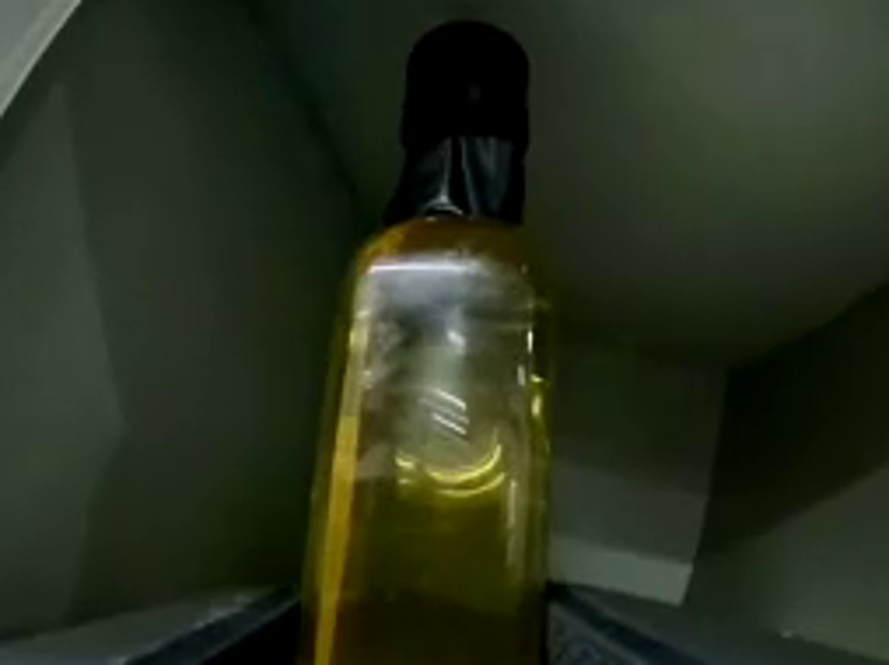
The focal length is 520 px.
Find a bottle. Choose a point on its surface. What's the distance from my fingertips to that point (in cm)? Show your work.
Where the fingertips would meet: at (388, 571), depth ≈ 10.7 cm
Bottle: at (421, 558), depth ≈ 8.4 cm
Forward = object depth - fingertip depth = 8.4 - 10.7 = -2.3 cm
Right of the fingertips ≈ 0.7 cm
Down from the fingertips ≈ -1.4 cm
Distance = √(forward² + right² + down²) = √((-2.3)² + 0.7² + (-1.4)²) = 2.8 cm
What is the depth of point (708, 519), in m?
0.362
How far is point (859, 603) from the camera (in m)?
0.168
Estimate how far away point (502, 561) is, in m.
0.084
